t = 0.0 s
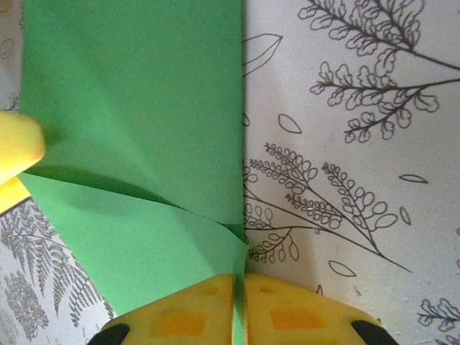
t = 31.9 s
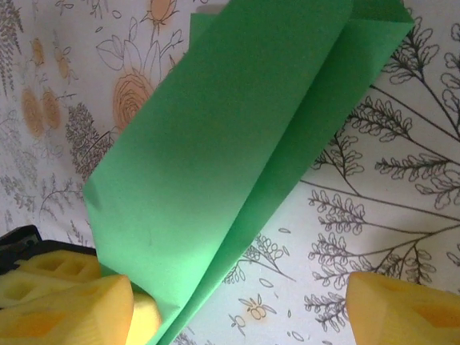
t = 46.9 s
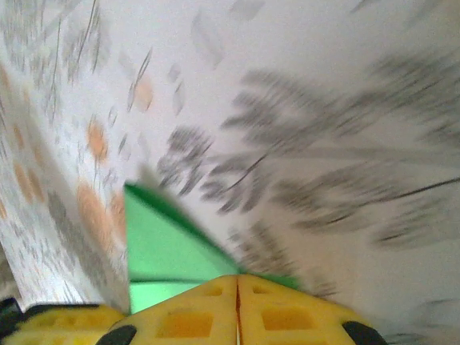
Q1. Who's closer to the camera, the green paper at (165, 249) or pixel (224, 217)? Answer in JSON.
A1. {"value": "pixel (224, 217)"}

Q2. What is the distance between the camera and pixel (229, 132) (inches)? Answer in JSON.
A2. {"value_in": 3.1}

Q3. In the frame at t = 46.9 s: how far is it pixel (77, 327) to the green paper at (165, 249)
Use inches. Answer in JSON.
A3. {"value_in": 3.6}

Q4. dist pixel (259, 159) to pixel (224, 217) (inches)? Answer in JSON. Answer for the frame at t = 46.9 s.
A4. {"value_in": 1.0}

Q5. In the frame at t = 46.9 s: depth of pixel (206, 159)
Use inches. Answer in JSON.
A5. {"value_in": 3.5}

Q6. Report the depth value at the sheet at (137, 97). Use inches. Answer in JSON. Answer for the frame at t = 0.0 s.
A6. {"value_in": 4.0}

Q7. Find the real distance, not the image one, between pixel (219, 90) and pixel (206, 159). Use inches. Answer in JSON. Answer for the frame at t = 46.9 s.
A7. {"value_in": 0.8}

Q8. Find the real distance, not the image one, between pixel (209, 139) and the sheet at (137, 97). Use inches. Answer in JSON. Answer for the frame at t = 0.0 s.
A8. {"value_in": 1.2}

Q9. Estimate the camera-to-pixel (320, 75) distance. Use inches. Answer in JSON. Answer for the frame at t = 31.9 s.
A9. {"value_in": 3.4}

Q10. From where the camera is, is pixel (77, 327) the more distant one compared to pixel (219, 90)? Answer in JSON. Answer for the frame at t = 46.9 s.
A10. {"value": true}

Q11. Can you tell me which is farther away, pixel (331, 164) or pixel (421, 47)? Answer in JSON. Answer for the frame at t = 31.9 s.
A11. {"value": "pixel (331, 164)"}

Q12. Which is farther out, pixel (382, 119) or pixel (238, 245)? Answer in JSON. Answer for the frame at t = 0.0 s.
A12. {"value": "pixel (238, 245)"}

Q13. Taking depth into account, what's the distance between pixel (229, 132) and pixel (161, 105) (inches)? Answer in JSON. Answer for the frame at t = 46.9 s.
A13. {"value_in": 1.1}

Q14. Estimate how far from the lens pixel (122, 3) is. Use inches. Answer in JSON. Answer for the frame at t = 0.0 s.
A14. {"value_in": 3.9}

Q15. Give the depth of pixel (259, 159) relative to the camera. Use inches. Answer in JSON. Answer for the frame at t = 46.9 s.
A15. {"value_in": 2.9}

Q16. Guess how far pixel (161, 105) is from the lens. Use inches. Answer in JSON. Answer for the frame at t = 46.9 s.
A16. {"value_in": 3.8}

